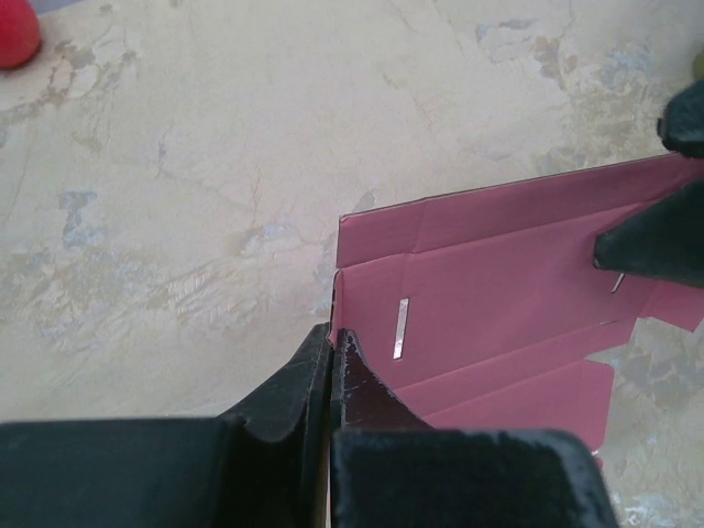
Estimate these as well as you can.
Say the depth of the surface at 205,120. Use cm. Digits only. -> 39
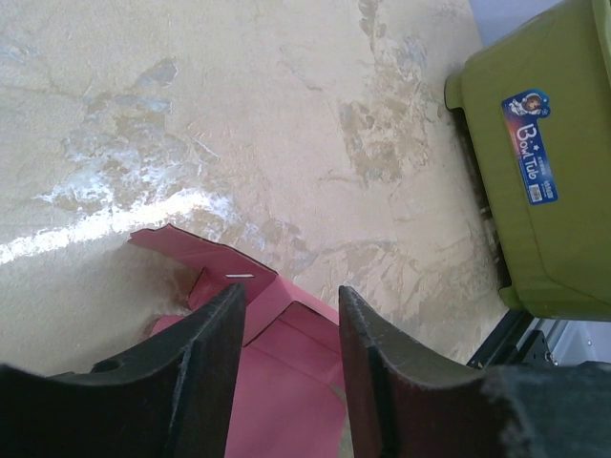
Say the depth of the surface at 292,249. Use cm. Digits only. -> 27
